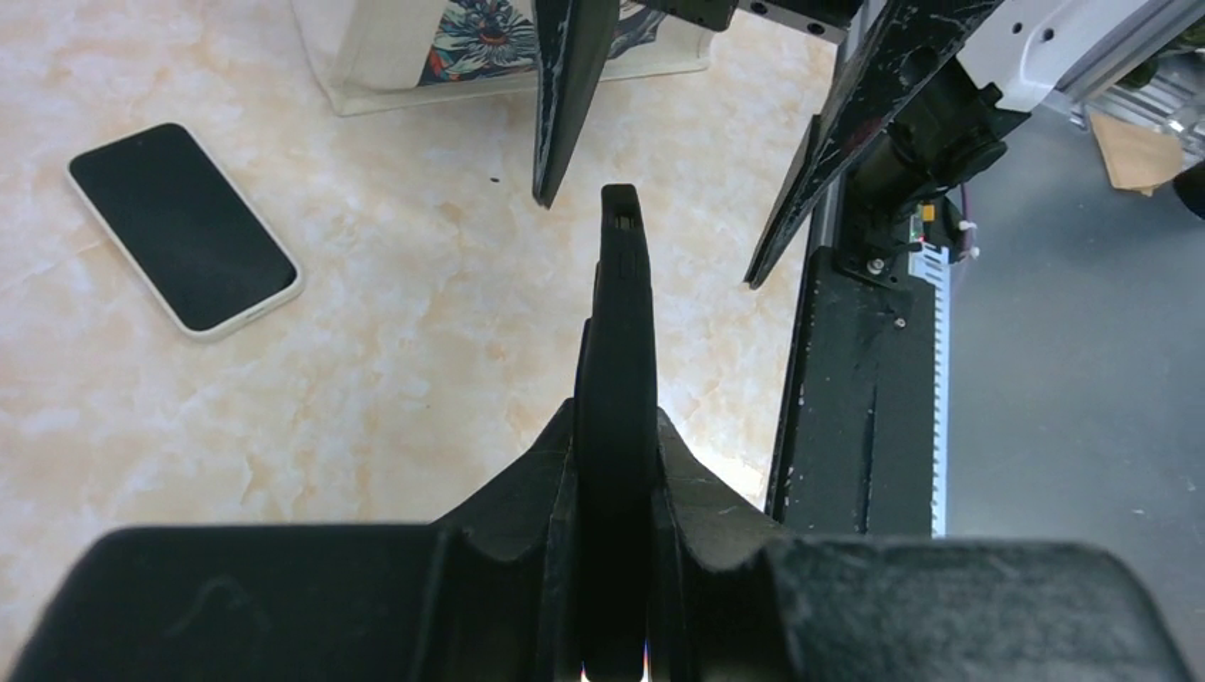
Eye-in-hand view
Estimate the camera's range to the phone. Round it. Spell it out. Thirty-seven centimetres.
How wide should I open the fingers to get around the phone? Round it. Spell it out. Seven centimetres.
